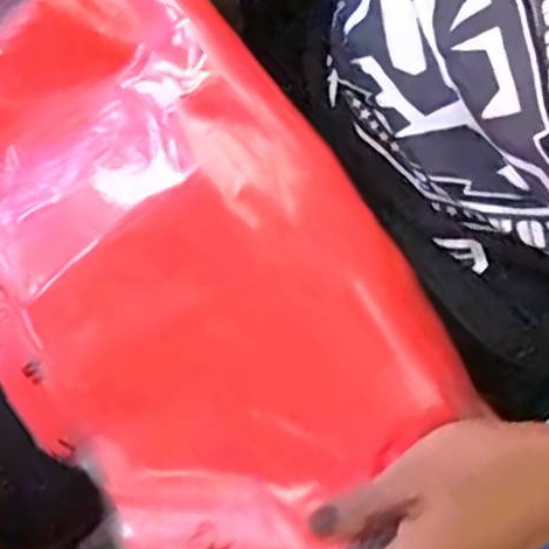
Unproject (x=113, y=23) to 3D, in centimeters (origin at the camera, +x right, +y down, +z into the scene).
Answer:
(-8.7, -13.5, 38.4)

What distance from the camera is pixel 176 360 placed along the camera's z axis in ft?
1.31

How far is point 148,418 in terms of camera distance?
39.6 centimetres

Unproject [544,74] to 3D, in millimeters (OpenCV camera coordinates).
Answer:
(88, -65, 237)

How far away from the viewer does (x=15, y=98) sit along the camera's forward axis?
0.40 metres

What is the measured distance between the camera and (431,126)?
0.34 metres

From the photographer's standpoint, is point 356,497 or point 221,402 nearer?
point 356,497

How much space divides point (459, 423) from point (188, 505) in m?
0.14

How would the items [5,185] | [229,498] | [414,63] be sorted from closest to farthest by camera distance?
[414,63] < [229,498] < [5,185]

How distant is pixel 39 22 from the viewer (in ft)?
1.27

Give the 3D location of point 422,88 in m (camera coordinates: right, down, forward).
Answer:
(0.067, -0.085, 0.332)

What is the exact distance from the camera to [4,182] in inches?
16.44

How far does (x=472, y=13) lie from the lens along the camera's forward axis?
10.37 inches

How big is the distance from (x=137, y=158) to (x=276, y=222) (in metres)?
0.08

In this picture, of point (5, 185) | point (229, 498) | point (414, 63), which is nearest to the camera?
point (414, 63)

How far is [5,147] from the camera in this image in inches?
16.15

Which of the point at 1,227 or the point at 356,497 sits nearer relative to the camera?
the point at 356,497

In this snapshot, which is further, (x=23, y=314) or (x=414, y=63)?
(x=23, y=314)

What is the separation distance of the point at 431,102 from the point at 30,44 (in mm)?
218

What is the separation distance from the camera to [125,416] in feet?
1.30

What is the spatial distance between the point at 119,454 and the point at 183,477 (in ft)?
0.12

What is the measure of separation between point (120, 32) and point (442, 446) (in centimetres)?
25.9

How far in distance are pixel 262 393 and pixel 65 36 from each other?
0.21m
